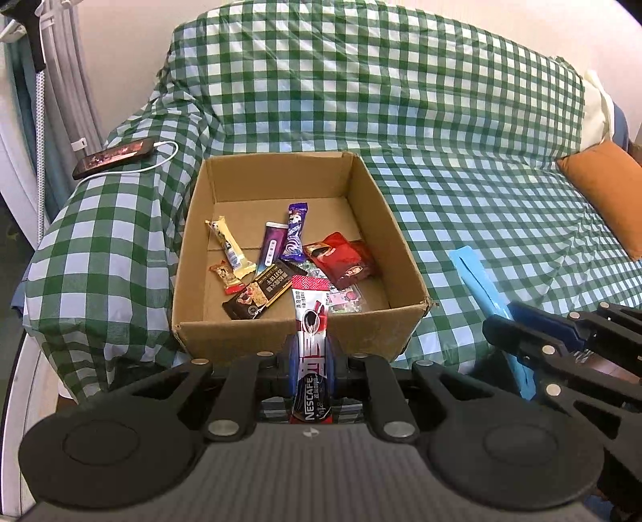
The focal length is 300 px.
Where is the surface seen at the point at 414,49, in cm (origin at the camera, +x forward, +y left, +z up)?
(62.4, -27.9, 60.0)

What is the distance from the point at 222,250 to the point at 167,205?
123mm

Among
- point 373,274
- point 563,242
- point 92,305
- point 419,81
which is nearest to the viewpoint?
point 92,305

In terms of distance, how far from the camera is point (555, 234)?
60.0 cm

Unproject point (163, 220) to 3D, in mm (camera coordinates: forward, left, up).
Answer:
(429, 238, 77)

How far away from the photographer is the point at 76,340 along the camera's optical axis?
26.1cm

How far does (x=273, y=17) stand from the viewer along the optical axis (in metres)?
0.55

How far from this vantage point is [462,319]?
1.449ft

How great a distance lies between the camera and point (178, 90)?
1.979ft

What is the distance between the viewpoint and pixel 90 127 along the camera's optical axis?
28.79 inches

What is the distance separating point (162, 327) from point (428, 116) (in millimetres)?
838

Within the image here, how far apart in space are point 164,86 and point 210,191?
446 millimetres

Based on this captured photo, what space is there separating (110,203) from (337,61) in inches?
24.93

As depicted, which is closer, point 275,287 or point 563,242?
point 275,287

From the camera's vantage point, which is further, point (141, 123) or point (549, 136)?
point (549, 136)

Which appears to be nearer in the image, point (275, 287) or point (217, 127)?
point (275, 287)

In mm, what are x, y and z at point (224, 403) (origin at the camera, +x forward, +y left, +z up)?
(68, 23, -34)

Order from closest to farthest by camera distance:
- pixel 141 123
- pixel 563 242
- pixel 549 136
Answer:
pixel 141 123, pixel 563 242, pixel 549 136

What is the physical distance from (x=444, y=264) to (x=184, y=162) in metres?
0.53

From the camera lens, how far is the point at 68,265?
0.886ft

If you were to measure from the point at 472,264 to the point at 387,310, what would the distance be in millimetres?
142

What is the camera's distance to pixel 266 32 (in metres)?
0.57

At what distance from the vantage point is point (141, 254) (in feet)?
1.17
